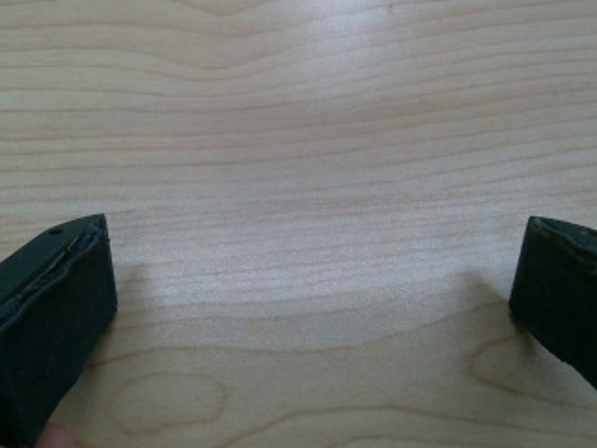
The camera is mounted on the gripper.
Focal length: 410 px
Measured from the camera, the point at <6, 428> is 6.3 cm away.
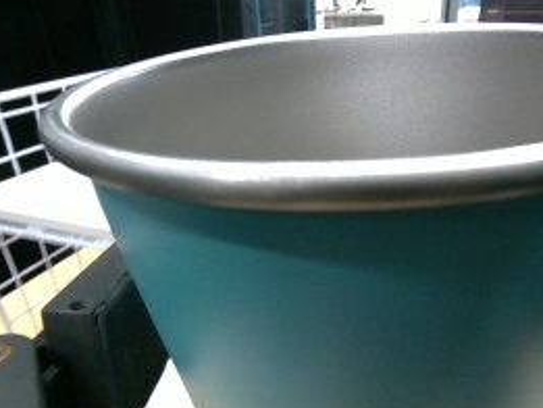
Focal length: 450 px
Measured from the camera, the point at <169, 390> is 39.0 cm away.
